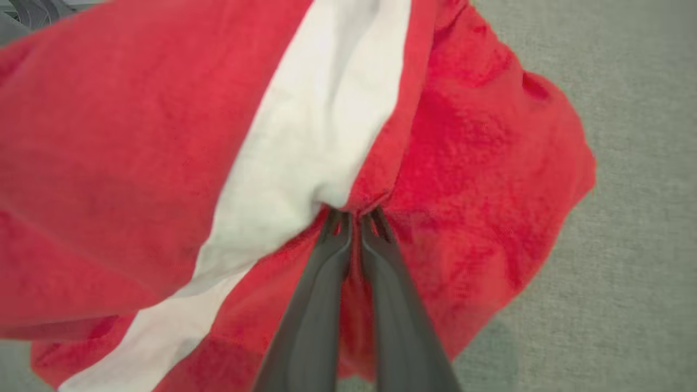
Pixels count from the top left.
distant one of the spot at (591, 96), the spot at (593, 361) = spot at (591, 96)
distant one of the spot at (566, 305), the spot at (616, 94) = spot at (616, 94)
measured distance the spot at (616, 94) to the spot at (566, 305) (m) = 0.117
